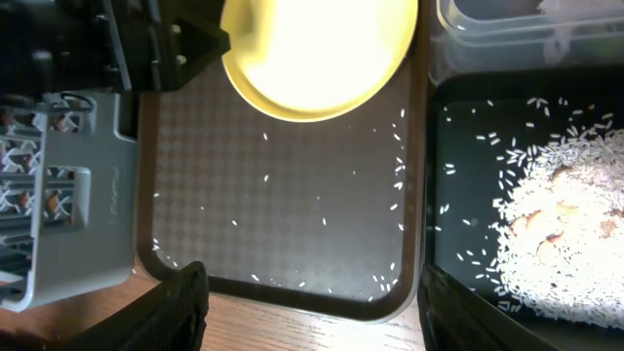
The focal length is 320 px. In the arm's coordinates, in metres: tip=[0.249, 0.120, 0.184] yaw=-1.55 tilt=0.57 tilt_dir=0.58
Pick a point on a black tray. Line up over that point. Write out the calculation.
Black tray: at (466, 189)
Going straight down, the gripper lands at: (380, 224)
Offset right in the image ≈ 0.069 m
Offset up in the image ≈ 0.032 m
Image right, in the arm's axes = (cos(yaw), sin(yaw)) = (cos(-1.55), sin(-1.55)) = (0.021, -1.000)
Image up, in the arm's axes = (-sin(yaw), cos(yaw)) = (1.000, 0.021)
Move = offset right · image right + offset up · image up = 0.069 · (0.021, -1.000) + 0.032 · (1.000, 0.021) = (0.033, -0.068) m
New position = tip + move = (0.249, 0.120) + (0.033, -0.068) = (0.282, 0.052) m
Distance to move = √(0.033² + (-0.068)²) = 0.076 m
Lined up before the move (within 0.02 m)? 0.076 ≥ 0.02, so no
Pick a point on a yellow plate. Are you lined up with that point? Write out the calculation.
Yellow plate: at (315, 55)
Going straight down, the gripper lands at: (380, 224)
Offset right in the image ≈ -0.060 m
Offset up in the image ≈ 0.157 m
Image right, in the arm's axes = (cos(yaw), sin(yaw)) = (cos(-1.55), sin(-1.55)) = (0.021, -1.000)
Image up, in the arm's axes = (-sin(yaw), cos(yaw)) = (1.000, 0.021)
Move = offset right · image right + offset up · image up = -0.060 · (0.021, -1.000) + 0.157 · (1.000, 0.021) = (0.156, 0.063) m
New position = tip + move = (0.249, 0.120) + (0.156, 0.063) = (0.405, 0.183) m
Distance to move = √(0.156² + 0.063²) = 0.168 m
Lined up (within 0.02 m)? 0.168 ≥ 0.02, so no
